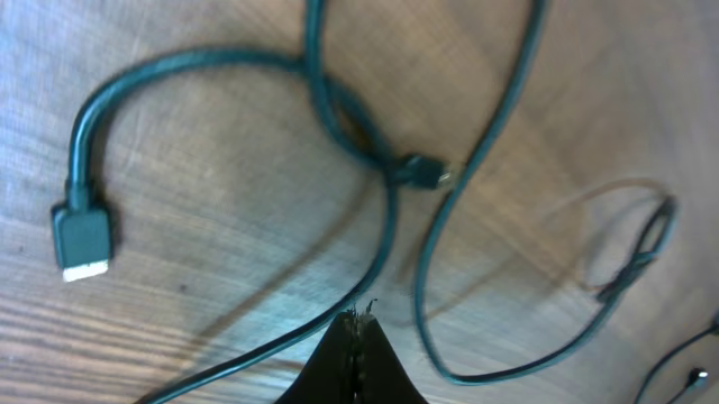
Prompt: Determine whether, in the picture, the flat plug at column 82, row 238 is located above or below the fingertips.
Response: above

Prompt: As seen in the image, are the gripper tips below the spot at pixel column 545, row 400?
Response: no

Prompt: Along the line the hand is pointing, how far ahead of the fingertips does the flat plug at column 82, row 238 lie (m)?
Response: roughly 0.03 meters

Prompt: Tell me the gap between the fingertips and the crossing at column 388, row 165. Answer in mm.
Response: roughly 77 millimeters

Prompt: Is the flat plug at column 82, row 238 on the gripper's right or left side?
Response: left

